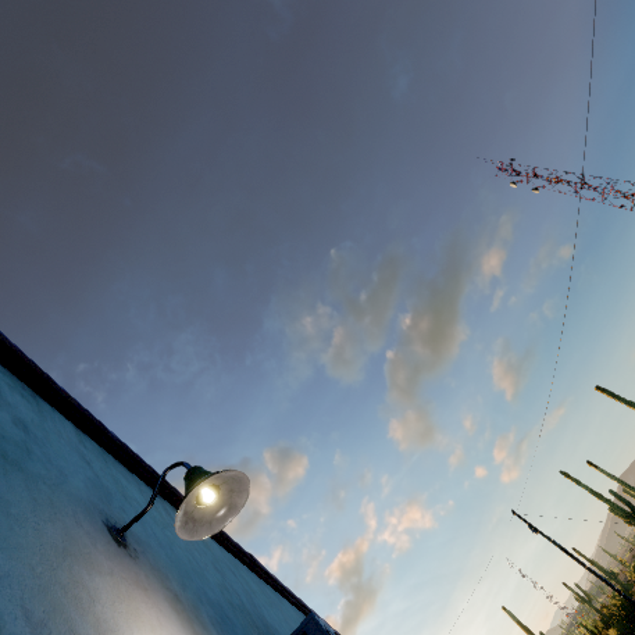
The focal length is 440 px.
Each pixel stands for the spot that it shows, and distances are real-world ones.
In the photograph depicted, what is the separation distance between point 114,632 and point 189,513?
2.43 feet

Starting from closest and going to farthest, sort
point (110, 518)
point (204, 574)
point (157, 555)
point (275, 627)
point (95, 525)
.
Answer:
point (95, 525), point (110, 518), point (157, 555), point (204, 574), point (275, 627)

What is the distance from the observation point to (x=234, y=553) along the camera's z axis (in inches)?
215

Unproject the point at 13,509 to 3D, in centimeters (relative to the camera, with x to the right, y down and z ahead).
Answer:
(-120, 75, 178)

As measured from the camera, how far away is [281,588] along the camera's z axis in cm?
673

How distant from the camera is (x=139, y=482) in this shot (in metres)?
3.94

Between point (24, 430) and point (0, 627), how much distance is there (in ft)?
4.63

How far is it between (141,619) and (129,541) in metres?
0.67

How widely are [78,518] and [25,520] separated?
499mm

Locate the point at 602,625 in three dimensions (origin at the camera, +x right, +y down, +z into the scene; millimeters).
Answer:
(42445, 45907, 67588)

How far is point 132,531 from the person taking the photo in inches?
112

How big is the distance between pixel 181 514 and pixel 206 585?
144cm

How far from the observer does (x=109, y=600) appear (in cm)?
194

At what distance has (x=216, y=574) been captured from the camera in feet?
13.2

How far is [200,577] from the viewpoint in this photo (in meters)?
3.50

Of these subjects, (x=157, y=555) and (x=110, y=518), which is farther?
(x=157, y=555)

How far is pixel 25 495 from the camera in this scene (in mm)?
1953

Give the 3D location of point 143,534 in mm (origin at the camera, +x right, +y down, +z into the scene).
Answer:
(-1159, 1440, 3014)

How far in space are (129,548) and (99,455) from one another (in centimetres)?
106

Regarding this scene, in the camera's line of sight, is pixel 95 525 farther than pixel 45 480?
Yes

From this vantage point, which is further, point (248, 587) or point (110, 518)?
point (248, 587)

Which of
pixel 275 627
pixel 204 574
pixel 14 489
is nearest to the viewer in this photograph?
pixel 14 489

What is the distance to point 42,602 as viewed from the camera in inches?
60.0
